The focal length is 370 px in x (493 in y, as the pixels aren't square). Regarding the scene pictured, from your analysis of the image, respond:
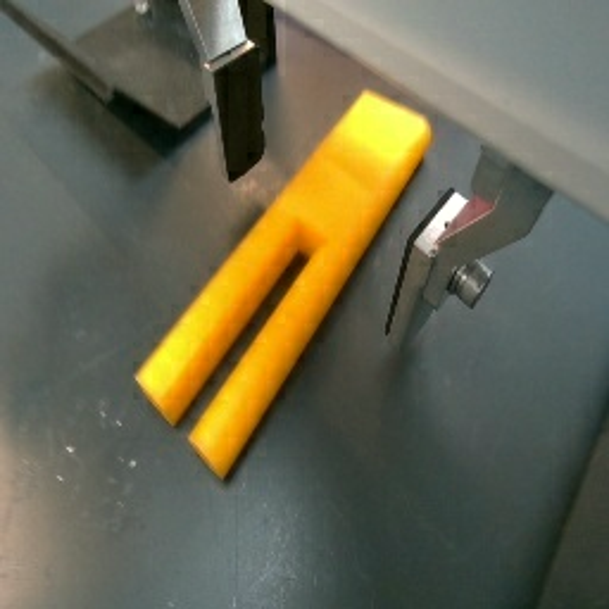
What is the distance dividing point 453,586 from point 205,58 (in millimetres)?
159

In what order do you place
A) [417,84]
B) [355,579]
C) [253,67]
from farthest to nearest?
1. [253,67]
2. [355,579]
3. [417,84]

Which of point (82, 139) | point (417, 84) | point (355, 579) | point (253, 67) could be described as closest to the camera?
point (417, 84)

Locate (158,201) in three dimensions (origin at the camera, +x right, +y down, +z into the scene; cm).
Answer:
(-6.9, -3.8, 18.3)

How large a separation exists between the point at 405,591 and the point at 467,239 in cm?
7.7

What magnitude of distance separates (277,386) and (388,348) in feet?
0.145

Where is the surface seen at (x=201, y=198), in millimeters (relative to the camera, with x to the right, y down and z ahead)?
(-47, -39, 182)

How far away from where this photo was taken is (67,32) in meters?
0.266

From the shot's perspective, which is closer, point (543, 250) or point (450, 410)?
point (450, 410)

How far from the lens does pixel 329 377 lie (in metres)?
0.137

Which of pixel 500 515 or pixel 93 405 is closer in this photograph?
pixel 500 515

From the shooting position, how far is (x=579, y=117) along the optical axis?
0.184 feet

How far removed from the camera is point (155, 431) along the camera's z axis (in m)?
0.131

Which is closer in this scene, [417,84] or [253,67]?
[417,84]

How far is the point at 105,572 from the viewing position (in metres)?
0.112

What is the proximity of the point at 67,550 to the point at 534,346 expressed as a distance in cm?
16.8

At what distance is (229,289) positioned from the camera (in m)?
0.138

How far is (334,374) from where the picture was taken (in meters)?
0.137

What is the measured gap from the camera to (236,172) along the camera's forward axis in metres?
0.172

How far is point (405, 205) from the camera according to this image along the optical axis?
0.172 m

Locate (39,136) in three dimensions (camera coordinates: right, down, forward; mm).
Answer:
(-149, -73, 212)

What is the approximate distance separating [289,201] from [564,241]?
0.119 meters

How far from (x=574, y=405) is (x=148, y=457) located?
14.7 cm
